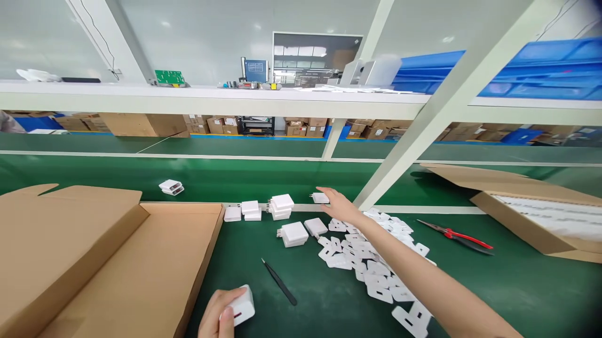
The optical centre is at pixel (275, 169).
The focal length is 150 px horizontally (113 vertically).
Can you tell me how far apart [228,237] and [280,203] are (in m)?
0.206

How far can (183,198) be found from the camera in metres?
1.376

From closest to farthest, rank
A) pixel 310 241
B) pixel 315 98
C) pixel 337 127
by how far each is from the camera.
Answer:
pixel 315 98 → pixel 310 241 → pixel 337 127

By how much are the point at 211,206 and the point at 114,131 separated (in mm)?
1350

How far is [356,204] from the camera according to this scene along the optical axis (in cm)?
52.1

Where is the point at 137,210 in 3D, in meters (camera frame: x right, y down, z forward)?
(-0.415, 0.162, 0.449)

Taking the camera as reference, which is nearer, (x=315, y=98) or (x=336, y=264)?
(x=315, y=98)

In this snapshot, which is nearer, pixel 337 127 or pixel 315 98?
pixel 315 98

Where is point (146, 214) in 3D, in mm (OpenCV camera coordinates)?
(-412, 192, 479)

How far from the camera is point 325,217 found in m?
0.499

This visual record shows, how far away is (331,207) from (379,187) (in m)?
0.163

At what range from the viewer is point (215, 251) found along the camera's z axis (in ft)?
1.334

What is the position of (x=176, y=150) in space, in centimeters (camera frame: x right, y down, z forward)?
(-91.0, -24.0, 137.9)

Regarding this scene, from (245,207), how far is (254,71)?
119.71 inches

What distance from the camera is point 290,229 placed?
0.371 m

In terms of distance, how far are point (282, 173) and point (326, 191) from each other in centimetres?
65.8

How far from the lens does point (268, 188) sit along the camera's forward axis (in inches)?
48.35

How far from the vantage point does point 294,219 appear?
0.491 meters

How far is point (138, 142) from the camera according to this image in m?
1.185

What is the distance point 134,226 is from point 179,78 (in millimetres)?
534

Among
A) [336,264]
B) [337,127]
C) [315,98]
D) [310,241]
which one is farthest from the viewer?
[337,127]

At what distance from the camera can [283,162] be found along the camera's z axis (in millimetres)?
1032
